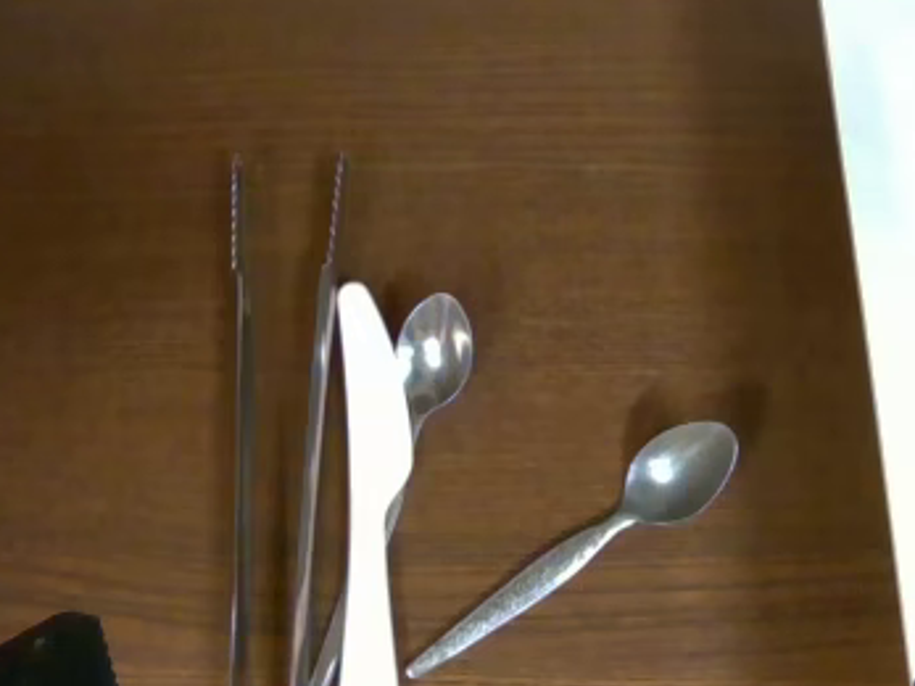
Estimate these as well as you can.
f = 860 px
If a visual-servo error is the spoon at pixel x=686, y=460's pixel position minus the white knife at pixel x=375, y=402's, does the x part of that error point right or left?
right
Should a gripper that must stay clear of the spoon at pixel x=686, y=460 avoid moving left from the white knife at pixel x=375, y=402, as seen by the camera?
no
